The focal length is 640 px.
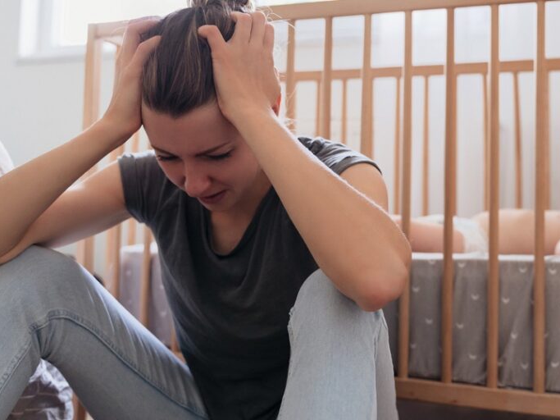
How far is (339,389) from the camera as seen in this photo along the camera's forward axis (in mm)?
548

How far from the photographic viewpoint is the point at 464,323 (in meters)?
1.06

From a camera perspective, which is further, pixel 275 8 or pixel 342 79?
pixel 342 79

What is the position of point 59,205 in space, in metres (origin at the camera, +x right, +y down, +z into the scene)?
(-0.27, -0.01, 0.82)

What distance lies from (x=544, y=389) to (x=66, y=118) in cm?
209

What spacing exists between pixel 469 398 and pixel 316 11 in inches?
27.4

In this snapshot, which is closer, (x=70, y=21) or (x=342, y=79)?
(x=342, y=79)

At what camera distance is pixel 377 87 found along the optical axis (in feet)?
6.53

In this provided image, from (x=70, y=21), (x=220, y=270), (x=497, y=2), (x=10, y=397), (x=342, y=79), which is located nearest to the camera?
(x=10, y=397)

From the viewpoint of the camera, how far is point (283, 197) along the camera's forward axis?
0.64 m

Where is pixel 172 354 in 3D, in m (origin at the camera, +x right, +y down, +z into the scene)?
(-0.15, 0.20, 0.88)

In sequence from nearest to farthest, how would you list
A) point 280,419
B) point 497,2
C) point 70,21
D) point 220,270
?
1. point 280,419
2. point 220,270
3. point 497,2
4. point 70,21

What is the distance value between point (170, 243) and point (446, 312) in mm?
458

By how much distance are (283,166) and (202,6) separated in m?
0.24

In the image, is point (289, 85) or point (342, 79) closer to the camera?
point (289, 85)

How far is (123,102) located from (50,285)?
0.22 meters

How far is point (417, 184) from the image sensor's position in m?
1.98

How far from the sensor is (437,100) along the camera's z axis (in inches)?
77.3

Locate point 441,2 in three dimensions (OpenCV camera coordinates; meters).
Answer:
(0.26, -0.34, 1.03)

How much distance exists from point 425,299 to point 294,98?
1.04 metres

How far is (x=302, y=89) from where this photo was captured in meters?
2.20

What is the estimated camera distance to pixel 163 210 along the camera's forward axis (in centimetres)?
88

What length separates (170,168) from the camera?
2.45 feet
